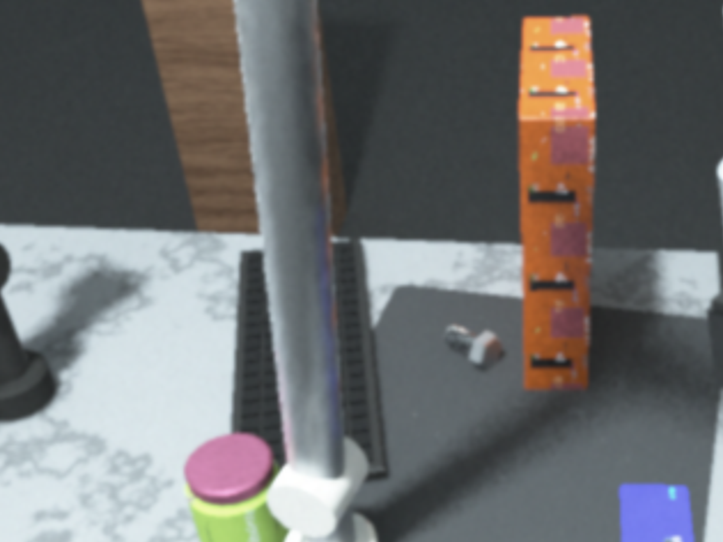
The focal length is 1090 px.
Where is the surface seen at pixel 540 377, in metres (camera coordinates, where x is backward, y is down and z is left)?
(-0.975, 0.096, -0.161)

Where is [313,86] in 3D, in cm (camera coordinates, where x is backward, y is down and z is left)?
(-58.8, -9.5, 2.4)

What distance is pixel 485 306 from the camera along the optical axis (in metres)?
1.10

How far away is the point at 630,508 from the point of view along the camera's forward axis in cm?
85.0

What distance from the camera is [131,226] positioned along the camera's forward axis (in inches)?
108.59

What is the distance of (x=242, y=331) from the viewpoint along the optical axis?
1.08 m

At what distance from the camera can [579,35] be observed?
3.116ft

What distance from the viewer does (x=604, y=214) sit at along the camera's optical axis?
2.60 metres

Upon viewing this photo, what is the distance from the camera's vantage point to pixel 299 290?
65.6 cm

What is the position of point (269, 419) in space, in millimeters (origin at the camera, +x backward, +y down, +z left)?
(-966, 130, 80)

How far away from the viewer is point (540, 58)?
3.012 ft

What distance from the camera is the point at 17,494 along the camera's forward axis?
37.36 inches
